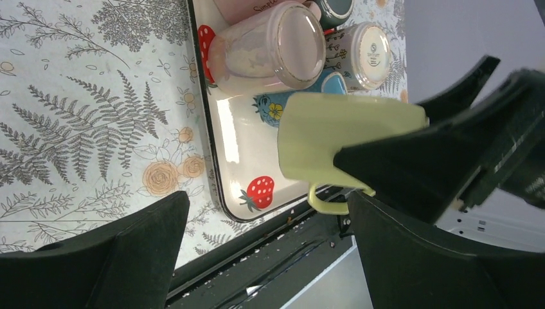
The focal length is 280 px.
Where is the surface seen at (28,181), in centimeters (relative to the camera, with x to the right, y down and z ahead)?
(-21.3, 2.1, 23.7)

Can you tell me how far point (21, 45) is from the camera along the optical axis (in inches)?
8.97

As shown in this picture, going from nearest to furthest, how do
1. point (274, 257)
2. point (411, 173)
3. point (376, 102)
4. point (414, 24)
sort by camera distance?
point (411, 173) → point (376, 102) → point (274, 257) → point (414, 24)

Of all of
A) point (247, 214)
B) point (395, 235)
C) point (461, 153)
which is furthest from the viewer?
point (247, 214)

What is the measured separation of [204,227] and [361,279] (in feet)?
1.42

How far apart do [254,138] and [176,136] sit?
110 millimetres

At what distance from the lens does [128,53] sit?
280mm

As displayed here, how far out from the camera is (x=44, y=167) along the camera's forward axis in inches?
9.58

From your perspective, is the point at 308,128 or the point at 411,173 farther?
the point at 308,128

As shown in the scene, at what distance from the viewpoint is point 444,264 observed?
0.07m

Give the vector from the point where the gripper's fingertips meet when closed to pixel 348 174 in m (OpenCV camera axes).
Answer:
(0.058, -0.006, 0.060)

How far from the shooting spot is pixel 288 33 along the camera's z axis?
263mm

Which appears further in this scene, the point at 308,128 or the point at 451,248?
the point at 308,128

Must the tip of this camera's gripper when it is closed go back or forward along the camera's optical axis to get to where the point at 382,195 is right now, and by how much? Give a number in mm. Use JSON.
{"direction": "forward", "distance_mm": 48}

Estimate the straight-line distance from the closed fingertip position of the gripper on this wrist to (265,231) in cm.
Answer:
29.5

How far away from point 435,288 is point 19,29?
327 millimetres

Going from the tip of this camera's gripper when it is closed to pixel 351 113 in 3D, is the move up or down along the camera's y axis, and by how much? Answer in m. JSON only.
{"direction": "up", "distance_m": 0.053}

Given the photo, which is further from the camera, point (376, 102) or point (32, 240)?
point (32, 240)

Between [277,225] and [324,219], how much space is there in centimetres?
11.1

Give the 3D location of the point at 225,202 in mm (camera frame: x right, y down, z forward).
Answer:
(-62, 58, 357)

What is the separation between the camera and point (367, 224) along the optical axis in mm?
120

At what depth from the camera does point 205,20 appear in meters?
0.33

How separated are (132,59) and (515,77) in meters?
0.31

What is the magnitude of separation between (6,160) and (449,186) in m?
0.34

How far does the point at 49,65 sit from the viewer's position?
0.24 metres

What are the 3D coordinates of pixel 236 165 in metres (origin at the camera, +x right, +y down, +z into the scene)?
(-0.050, 0.010, 0.373)

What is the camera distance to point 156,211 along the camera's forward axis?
107 mm
